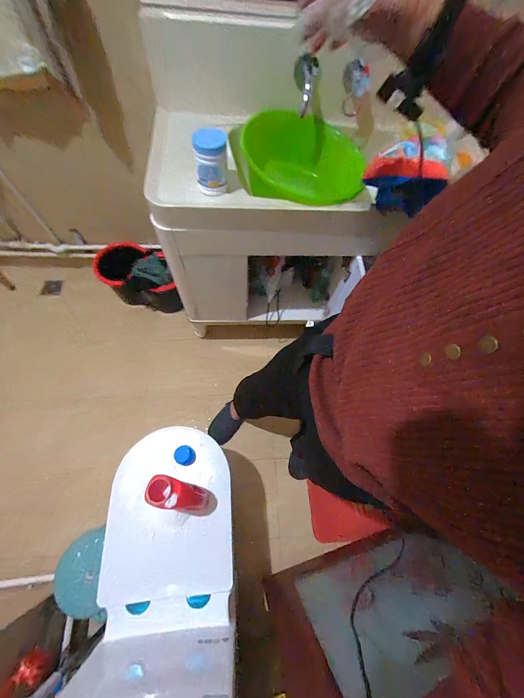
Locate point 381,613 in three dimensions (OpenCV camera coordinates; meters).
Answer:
(0.265, 0.588, 0.604)

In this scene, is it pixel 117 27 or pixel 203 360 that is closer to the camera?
pixel 117 27

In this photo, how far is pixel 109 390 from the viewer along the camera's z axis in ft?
4.152

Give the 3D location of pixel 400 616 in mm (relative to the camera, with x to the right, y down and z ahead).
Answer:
(301, 581, 590)

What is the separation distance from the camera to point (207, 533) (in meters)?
0.753

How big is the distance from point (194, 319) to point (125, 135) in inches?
26.97

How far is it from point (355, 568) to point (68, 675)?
2.723ft

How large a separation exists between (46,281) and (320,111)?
1475 millimetres

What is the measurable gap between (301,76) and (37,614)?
1653mm

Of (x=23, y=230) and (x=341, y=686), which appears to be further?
(x=23, y=230)

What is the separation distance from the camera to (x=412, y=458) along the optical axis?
1.185 feet

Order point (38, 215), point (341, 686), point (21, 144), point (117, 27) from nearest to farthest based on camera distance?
point (341, 686)
point (117, 27)
point (21, 144)
point (38, 215)

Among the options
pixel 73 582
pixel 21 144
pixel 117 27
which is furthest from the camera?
pixel 21 144

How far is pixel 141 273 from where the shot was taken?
126.1cm

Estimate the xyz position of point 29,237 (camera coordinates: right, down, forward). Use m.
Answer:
(-1.101, -0.530, 1.286)

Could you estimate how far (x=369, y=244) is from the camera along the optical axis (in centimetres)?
81.2

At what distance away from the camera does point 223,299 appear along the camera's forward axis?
3.663 ft

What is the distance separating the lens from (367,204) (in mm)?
724

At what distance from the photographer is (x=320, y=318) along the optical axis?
1.252 meters

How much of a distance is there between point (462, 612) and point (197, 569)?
60.4 cm

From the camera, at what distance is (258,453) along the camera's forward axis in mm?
1239

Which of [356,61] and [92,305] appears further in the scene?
[92,305]

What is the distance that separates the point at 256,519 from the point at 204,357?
772 mm
